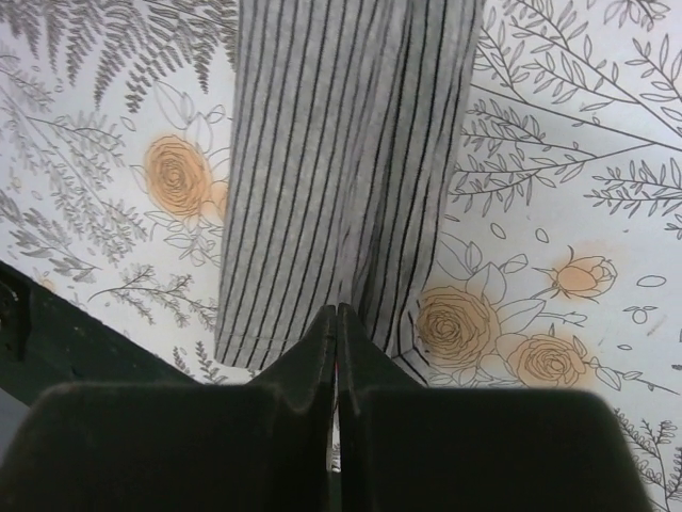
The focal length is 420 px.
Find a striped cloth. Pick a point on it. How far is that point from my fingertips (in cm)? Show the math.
Where the fingertips would meet: pixel (337, 314), depth ≈ 14.9 cm
Striped cloth: pixel (354, 85), depth ≈ 15.2 cm
Ahead = object depth - fingertip depth = 15.2 - 14.9 = 0.3 cm
Right of the fingertips ≈ 0.6 cm
Down from the fingertips ≈ -8.3 cm
Distance = √(ahead² + right² + down²) = √(0.3² + 0.6² + (-8.3)²) = 8.3 cm
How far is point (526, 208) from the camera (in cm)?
15.3
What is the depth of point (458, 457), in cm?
3.1
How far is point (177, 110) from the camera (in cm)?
19.3
